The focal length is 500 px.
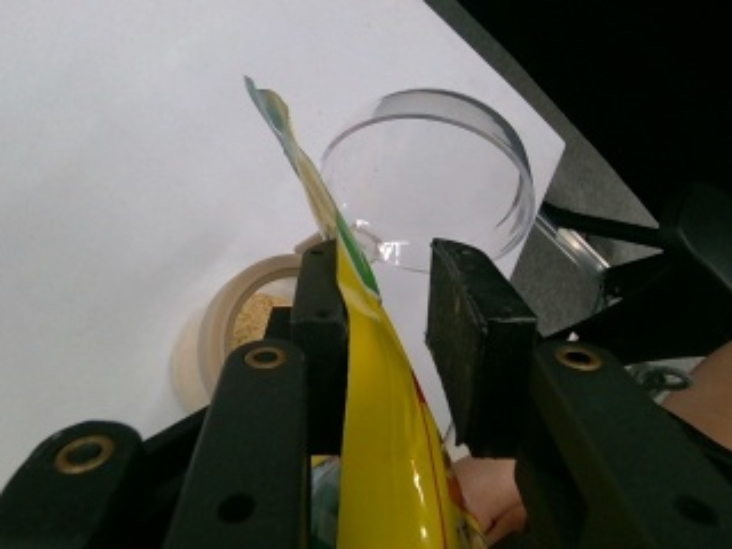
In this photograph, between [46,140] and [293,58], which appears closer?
[46,140]

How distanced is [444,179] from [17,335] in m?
0.213

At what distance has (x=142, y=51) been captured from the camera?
0.969 feet

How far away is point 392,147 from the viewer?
174 millimetres

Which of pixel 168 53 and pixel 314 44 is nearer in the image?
pixel 168 53

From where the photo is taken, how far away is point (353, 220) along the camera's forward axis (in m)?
0.208

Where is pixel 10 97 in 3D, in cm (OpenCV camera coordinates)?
(-18.9, -9.5, 25.3)

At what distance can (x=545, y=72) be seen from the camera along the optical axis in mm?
1189

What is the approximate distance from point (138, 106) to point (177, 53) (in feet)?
0.154

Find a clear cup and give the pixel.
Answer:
(428,172)

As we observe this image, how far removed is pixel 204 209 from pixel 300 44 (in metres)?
0.150

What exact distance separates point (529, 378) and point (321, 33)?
1.156 ft

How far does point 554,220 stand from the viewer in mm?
1421

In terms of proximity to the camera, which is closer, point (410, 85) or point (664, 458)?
point (664, 458)

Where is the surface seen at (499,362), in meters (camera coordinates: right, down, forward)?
(0.021, 0.014, 0.079)

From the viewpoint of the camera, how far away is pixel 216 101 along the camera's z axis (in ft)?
1.023

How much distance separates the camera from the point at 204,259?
0.284 m

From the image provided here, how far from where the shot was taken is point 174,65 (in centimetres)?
30.4
